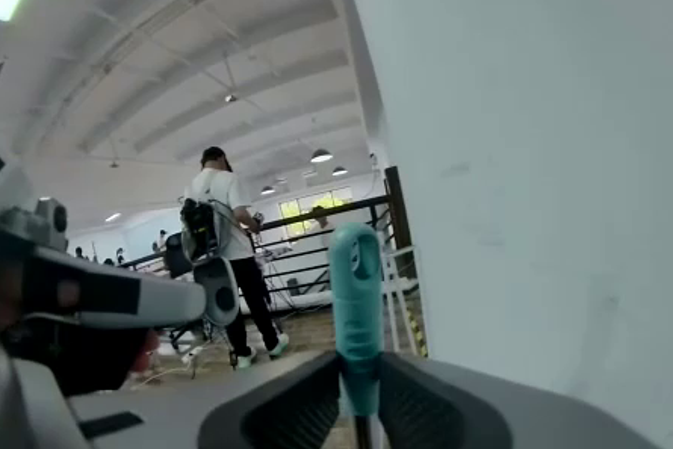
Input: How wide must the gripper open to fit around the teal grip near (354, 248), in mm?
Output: 22 mm
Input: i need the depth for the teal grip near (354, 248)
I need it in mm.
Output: 99 mm
